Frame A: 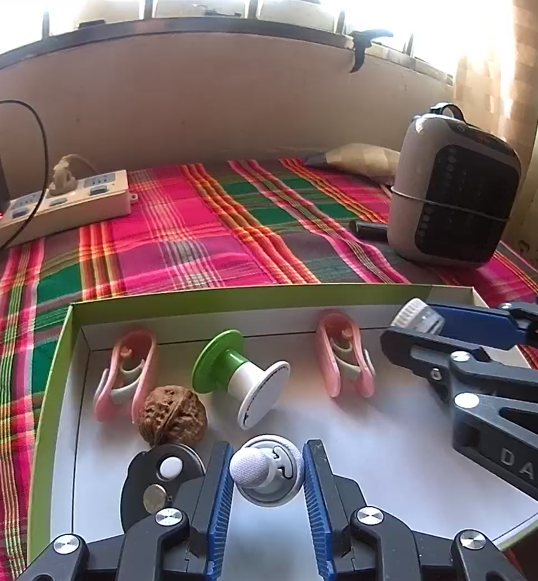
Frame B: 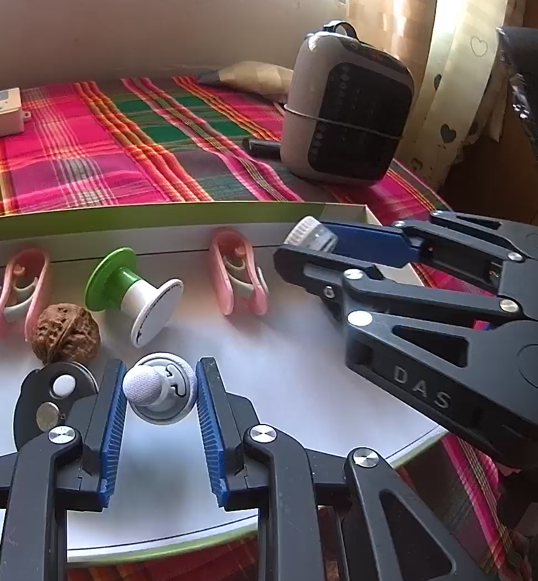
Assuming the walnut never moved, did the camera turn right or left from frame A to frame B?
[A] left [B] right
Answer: B
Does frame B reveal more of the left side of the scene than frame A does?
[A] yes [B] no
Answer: B
